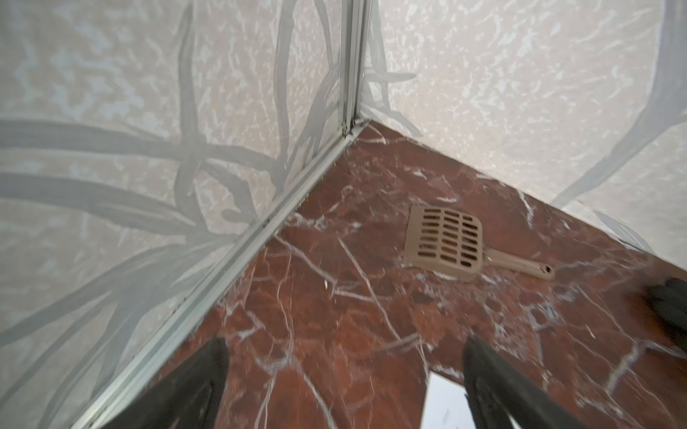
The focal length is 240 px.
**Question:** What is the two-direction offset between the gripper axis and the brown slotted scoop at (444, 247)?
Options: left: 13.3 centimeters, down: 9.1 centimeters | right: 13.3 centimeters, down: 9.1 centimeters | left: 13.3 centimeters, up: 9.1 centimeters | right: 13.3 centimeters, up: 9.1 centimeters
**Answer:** right: 13.3 centimeters, down: 9.1 centimeters

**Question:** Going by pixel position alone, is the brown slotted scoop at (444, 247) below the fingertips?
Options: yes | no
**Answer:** no

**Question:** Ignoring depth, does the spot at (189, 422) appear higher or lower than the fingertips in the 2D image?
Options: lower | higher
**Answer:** lower

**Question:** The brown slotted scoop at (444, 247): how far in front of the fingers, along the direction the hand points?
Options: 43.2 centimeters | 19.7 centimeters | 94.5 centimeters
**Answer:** 19.7 centimeters

